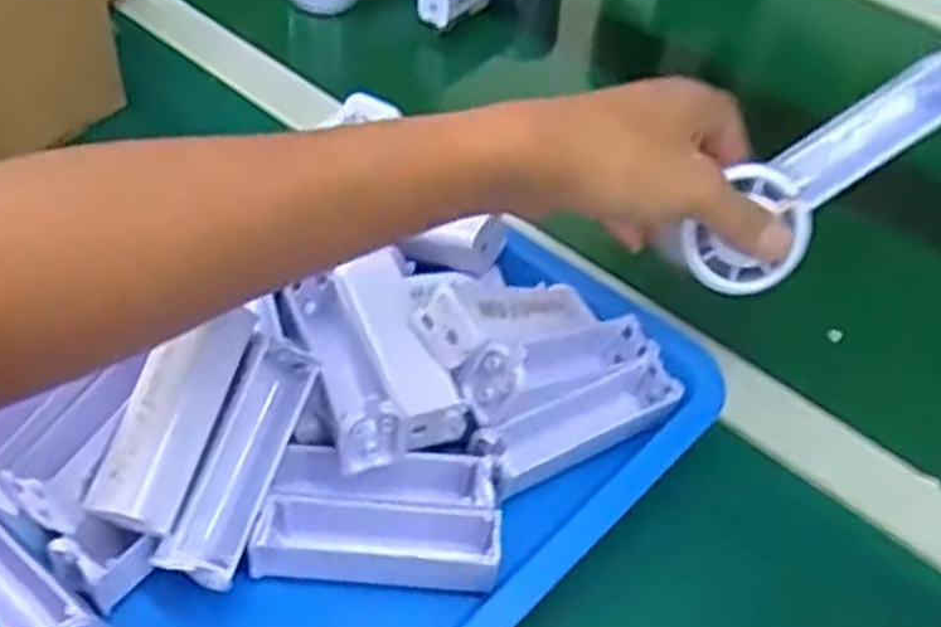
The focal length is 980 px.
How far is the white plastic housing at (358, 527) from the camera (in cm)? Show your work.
Edge pixels: (258, 516), (501, 532)
Actual size ≈ 10.2 cm
Size in pixels = √((501 − 258)² + (532 − 516)²) = 244 px
Distance = focal length × actual size ÷ size in pixels = 980 × 10.2 ÷ 244 = 41.0 cm
